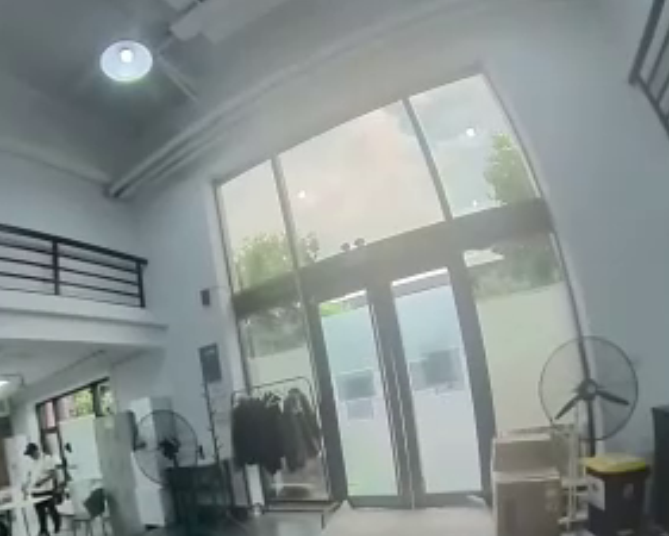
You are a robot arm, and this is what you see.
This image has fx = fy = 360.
**Question:** What's the camera's distance to the surface at (563, 487), in centimeters? Format: JSON
**Answer:** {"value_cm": 222}

**Question:** What's the camera's distance to the surface at (274, 401), in centimeters? Format: JSON
**Answer:** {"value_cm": 341}

**Question:** What's the camera's distance to the surface at (441, 382), in centimeters? Format: JSON
**Answer:** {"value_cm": 346}

**Question:** What's the camera's distance to the surface at (517, 451), in centimeters? Format: JSON
**Answer:** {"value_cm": 267}

**Question:** What's the camera's distance to the surface at (127, 310), in centimeters? Format: JSON
**Answer:** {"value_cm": 390}

**Question:** What's the camera's distance to the surface at (551, 232), in centimeters? Format: JSON
**Answer:** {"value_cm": 351}

**Question:** Roughly how far is the surface at (563, 487) from the surface at (517, 451) in the actual scene, in centimeters? Format: JSON
**Answer:** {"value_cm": 50}

